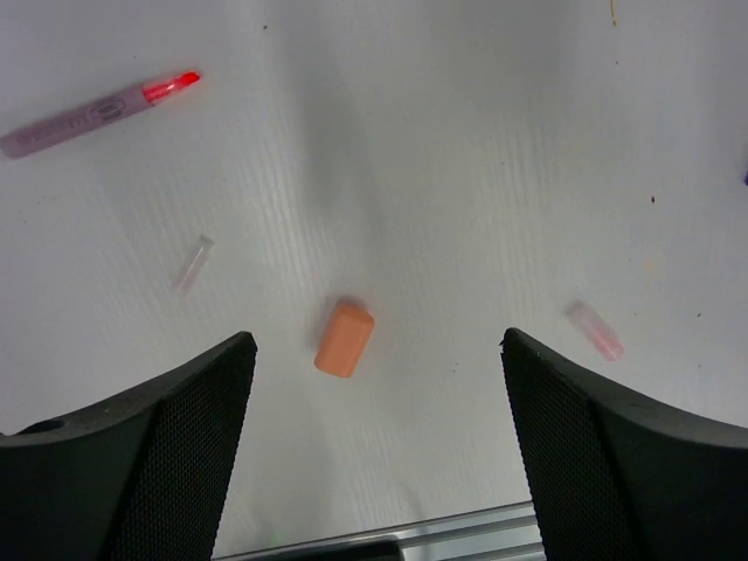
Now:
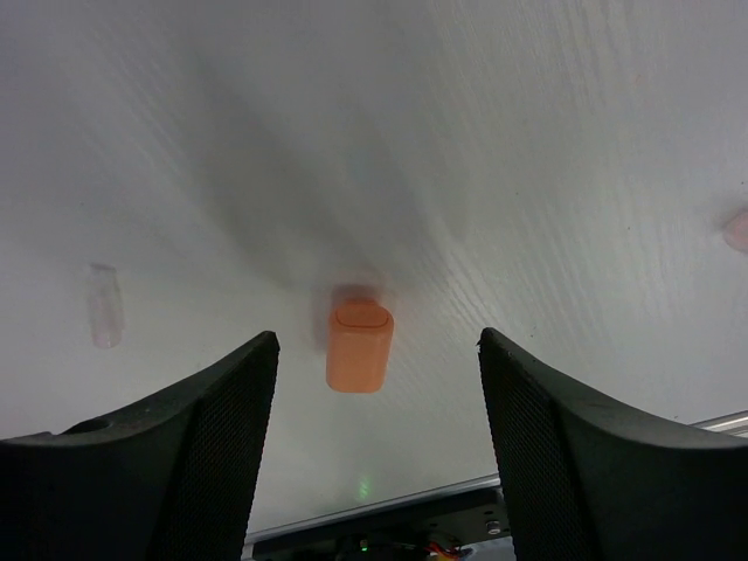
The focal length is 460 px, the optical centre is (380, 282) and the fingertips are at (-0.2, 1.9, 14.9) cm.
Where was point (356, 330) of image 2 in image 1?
[349, 315]
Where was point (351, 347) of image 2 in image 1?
[343, 330]
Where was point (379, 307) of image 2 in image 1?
[366, 313]
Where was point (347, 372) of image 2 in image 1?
[334, 351]
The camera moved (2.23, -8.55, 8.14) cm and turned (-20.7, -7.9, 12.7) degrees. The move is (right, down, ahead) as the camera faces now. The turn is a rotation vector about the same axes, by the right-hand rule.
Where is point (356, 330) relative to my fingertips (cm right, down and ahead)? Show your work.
In image 1: (349, 315)
Lens distortion: small
Corrected for the turn = (349, 315) rotated by (20.7, 7.9, -12.7) degrees = (402, 145)
Shift in y = 145 - 330 = -185 px
Pixels from centre = 145 - 282 = -137 px
Depth = (focal length * move down - pixels from centre * move ahead) / shift = (460 * (-8.55) - (-137) * 8.14) / (-185) = (-3933 - (-1115.18)) / (-185) = -2817.82 / (-185) = 15.2 cm
Right of the camera = (x - centre x) * depth / focal length = (356 - 380) * 15.2 / 460 = -0.8 cm
Down from the camera = (y - centre y) * depth / focal length = (330 - 282) * 15.2 / 460 = 1.6 cm
Offset = (right, down, depth) - fingertips = (-0.8, 1.6, 15.2) - (-0.2, 1.9, 14.9) = (-0.6, -0.3, 0.3) cm
If I closed now, would that point be between the fingertips? yes
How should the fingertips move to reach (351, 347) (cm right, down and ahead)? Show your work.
In image 1: (343, 330)
Lens distortion: small
Corrected for the turn = (343, 330) rotated by (20.7, 7.9, -12.7) degrees = (399, 162)
Shift in y = 162 - 347 = -185 px
Pixels from centre = 162 - 282 = -120 px
Depth = (focal length * move down - pixels from centre * move ahead) / shift = (460 * (-8.55) - (-120) * 8.14) / (-185) = (-3933 - (-976.8)) / (-185) = -2956.2 / (-185) = 16.0 cm
Right of the camera = (x - centre x) * depth / focal length = (351 - 380) * 16.0 / 460 = -1.0 cm
Down from the camera = (y - centre y) * depth / focal length = (347 - 282) * 16.0 / 460 = 2.3 cm
Offset = (right, down, depth) - fingertips = (-1.0, 2.3, 16.0) - (-0.2, 1.9, 14.9) = (-0.8, 0.4, 1.1) cm
If I closed now, would that point be between the fingertips? maybe
